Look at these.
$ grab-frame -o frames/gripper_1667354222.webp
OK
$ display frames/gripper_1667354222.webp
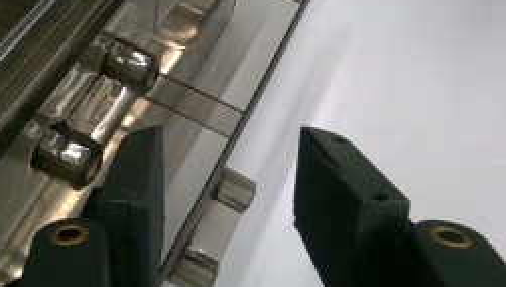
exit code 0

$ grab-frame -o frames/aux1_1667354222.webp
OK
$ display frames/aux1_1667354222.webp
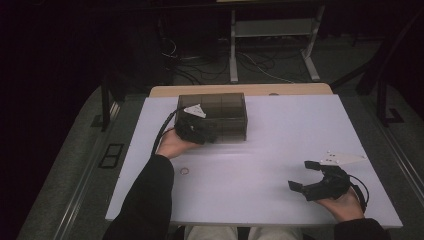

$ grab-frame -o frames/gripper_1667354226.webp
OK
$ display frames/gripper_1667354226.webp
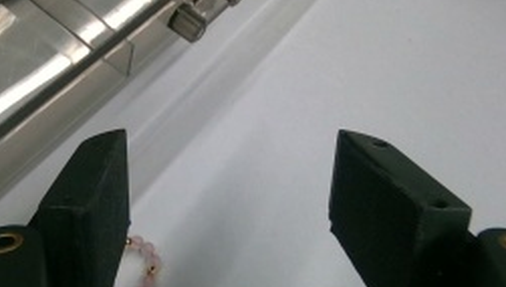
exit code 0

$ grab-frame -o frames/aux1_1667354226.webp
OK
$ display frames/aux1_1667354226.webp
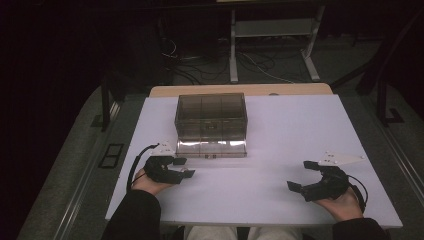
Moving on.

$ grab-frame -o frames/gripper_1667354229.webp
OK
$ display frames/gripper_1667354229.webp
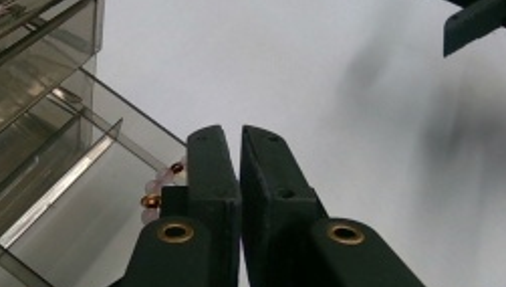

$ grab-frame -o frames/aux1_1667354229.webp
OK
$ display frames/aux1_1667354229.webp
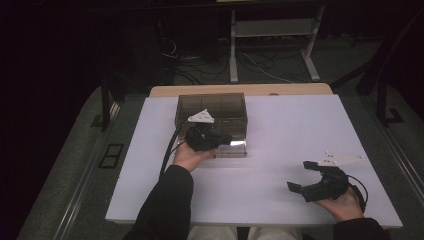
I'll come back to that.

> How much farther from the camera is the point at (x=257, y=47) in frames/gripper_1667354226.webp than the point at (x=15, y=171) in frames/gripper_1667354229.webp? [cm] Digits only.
4.6
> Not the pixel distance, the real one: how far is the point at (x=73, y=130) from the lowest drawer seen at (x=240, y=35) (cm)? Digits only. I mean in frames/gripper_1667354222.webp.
15.2
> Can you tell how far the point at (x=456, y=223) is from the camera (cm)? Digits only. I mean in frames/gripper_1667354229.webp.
29.1
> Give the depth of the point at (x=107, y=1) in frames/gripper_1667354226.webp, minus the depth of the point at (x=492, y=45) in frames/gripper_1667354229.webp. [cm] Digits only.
-25.8
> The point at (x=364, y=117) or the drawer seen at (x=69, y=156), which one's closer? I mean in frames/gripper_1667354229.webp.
drawer seen at (x=69, y=156)
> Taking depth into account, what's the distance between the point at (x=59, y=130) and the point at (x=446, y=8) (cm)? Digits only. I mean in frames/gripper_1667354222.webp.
24.6
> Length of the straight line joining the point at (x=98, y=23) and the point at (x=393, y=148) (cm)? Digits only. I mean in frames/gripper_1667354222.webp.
16.5
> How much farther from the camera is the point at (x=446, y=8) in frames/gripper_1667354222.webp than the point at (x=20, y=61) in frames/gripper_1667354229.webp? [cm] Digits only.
13.1
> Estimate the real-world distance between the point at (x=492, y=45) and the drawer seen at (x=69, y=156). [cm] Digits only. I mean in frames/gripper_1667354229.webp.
42.4
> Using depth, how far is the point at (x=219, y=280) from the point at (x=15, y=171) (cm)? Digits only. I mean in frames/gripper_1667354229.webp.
12.7
